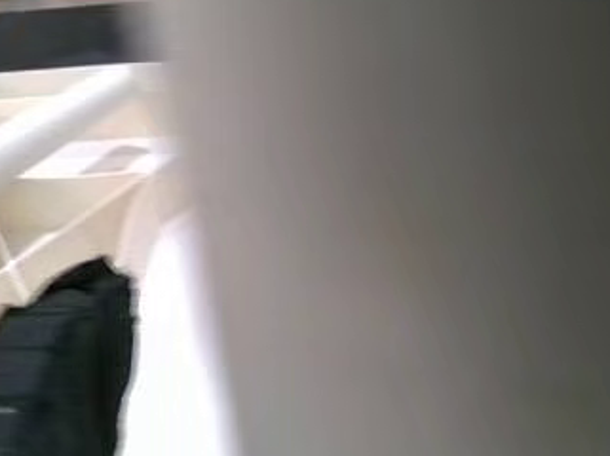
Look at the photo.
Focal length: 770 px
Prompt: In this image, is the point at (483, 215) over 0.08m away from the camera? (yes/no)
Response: No

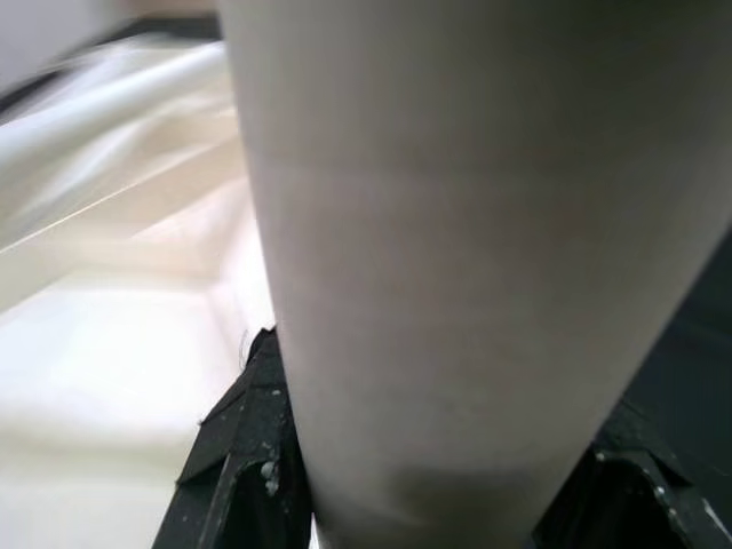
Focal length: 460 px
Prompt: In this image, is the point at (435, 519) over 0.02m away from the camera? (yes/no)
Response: Yes

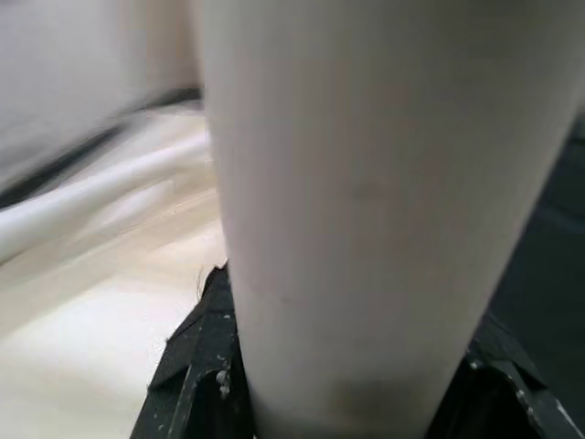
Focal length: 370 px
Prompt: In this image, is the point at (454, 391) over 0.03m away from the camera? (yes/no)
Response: Yes

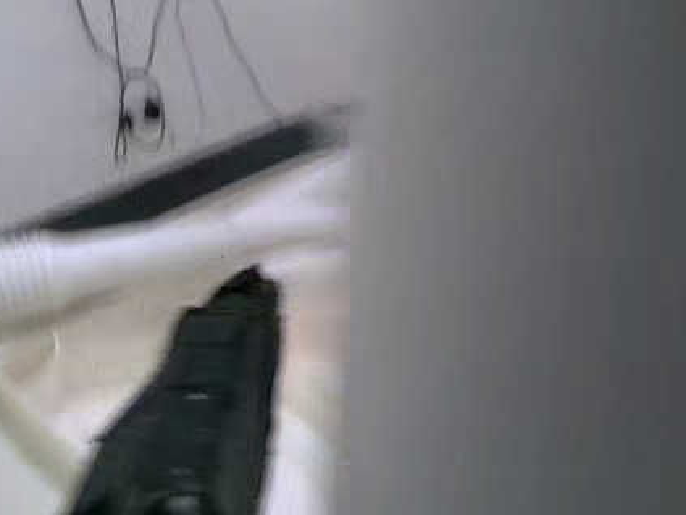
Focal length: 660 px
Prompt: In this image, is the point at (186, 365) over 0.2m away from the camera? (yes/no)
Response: No

